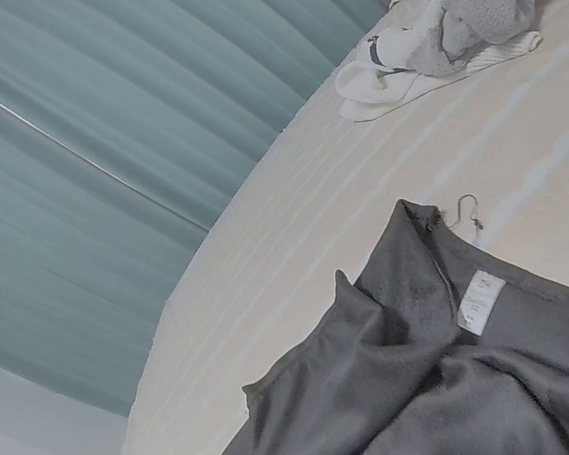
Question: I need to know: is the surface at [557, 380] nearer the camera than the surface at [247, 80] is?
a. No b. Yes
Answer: b.

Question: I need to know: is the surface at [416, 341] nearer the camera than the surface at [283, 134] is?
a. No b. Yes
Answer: b.

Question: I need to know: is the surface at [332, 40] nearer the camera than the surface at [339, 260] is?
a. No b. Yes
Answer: a.

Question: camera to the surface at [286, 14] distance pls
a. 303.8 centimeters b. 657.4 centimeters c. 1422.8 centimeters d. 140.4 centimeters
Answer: d.

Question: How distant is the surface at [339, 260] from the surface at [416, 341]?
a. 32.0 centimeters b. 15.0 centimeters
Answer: b.

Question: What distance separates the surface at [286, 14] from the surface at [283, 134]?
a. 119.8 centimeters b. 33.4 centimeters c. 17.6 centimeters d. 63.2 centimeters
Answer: d.

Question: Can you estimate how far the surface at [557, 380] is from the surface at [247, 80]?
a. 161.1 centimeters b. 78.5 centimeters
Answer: a.

